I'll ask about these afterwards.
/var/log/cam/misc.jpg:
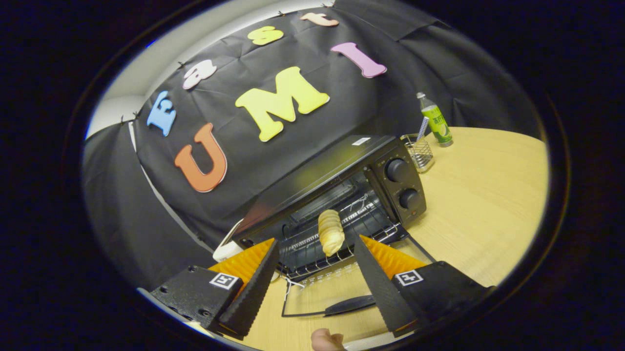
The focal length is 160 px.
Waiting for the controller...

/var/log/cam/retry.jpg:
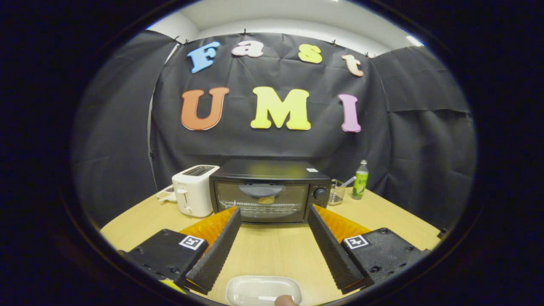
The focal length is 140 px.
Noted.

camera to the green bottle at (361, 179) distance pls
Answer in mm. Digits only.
540
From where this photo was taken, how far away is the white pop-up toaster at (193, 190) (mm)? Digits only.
365
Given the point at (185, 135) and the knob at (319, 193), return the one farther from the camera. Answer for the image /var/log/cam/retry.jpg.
point at (185, 135)
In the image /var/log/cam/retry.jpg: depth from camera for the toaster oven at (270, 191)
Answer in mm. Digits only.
358
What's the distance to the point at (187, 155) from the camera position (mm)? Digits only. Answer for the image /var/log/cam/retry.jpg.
711
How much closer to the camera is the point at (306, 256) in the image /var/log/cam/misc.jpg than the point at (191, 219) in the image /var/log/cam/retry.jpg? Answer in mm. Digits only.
69
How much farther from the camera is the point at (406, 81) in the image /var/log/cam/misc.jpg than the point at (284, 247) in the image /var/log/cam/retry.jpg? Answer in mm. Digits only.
265
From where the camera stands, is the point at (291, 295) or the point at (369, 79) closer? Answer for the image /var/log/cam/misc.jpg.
point at (291, 295)
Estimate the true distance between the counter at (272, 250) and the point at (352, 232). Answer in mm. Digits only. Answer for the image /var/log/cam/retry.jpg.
284
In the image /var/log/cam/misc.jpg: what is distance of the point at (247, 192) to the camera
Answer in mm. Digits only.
634
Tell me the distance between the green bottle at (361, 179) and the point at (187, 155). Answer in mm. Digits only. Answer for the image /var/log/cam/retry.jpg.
938
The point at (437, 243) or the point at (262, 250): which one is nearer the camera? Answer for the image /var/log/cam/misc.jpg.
point at (262, 250)
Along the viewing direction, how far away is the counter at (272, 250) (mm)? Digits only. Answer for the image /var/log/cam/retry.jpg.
274
